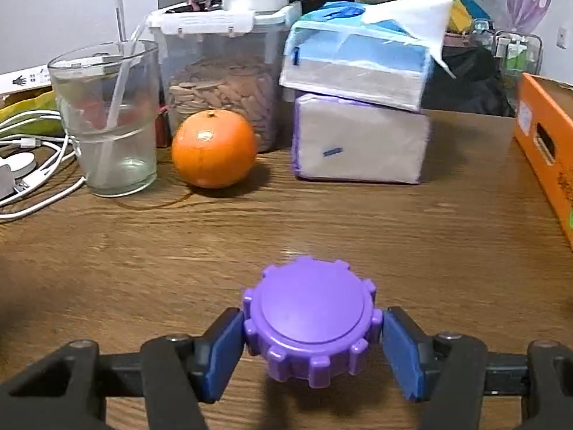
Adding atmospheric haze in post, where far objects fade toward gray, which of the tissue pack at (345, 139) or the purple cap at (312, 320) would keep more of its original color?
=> the purple cap
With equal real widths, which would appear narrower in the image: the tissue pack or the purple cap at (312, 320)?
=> the tissue pack
